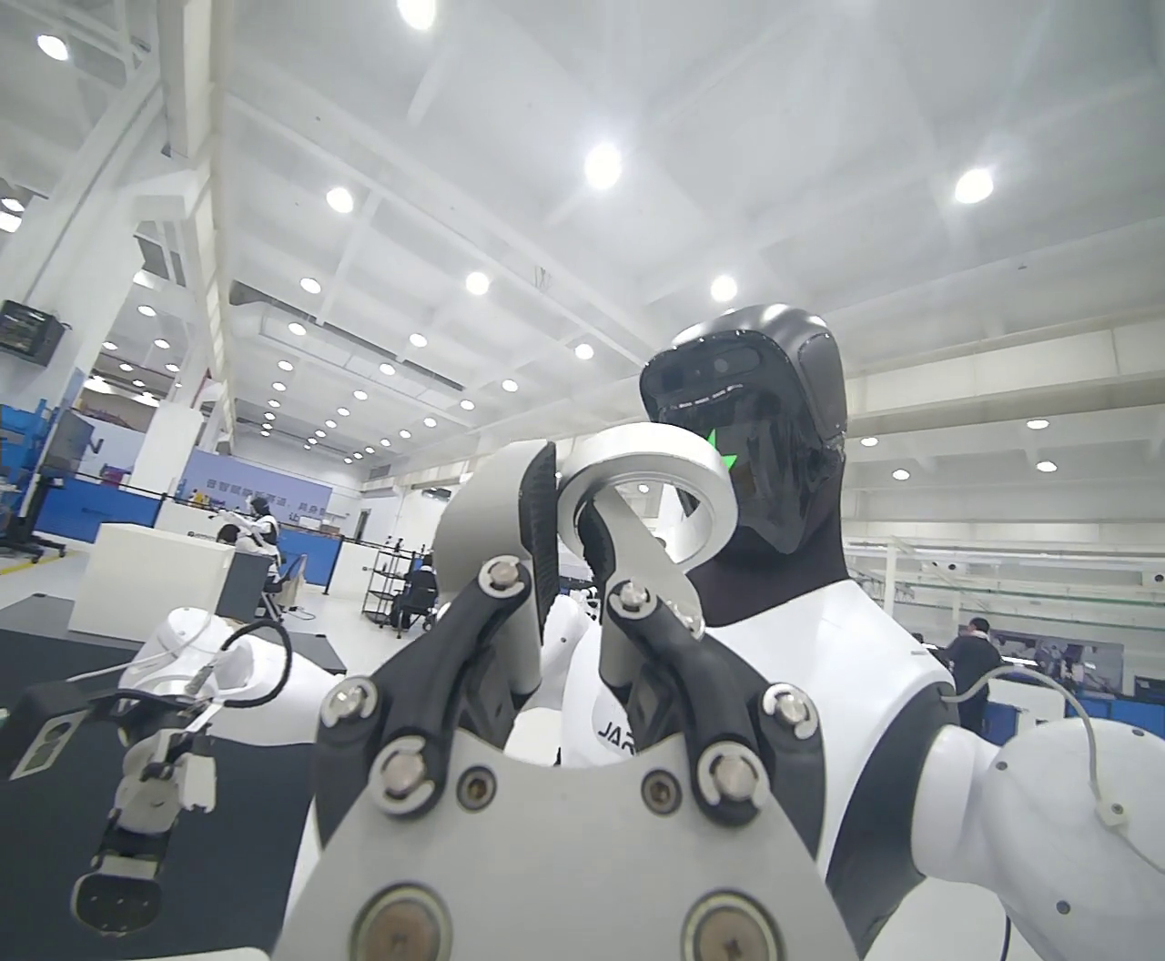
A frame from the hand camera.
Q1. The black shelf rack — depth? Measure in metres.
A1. approx. 6.337 m

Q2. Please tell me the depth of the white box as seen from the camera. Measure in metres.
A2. approx. 0.915 m

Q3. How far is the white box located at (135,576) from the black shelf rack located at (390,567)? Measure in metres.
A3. approx. 5.743 m

